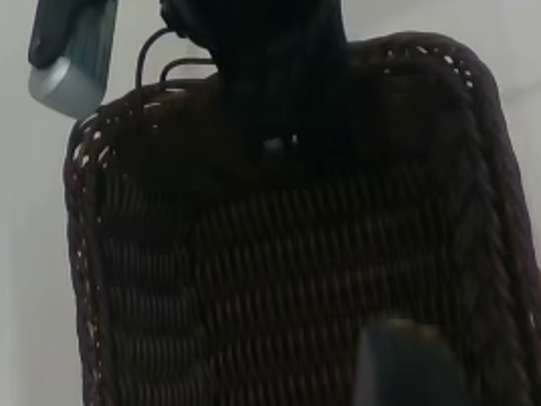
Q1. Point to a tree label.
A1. I'd need a view that shows the tree label, and this one doesn't.

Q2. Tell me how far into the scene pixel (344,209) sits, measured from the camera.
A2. Maybe 650 mm.

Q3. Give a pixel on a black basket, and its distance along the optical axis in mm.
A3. (277,358), 639 mm

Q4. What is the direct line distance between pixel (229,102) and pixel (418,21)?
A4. roughly 155 mm

